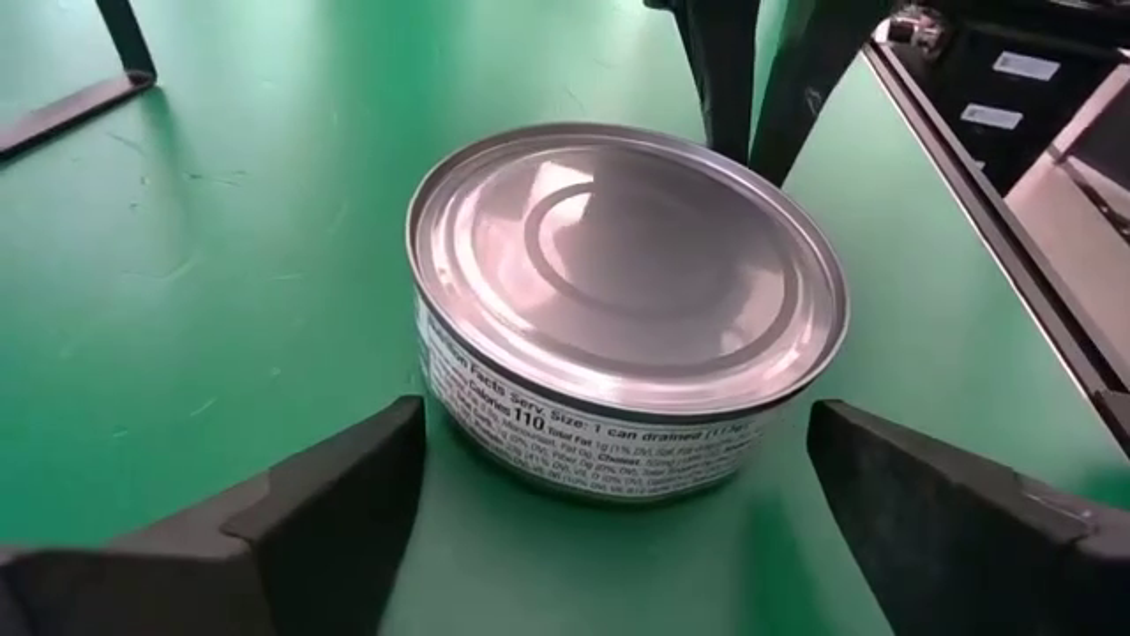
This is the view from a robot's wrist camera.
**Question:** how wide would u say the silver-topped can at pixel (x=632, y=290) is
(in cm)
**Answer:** Approx. 7.9 cm

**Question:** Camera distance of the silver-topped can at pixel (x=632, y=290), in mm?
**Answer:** Approx. 102 mm

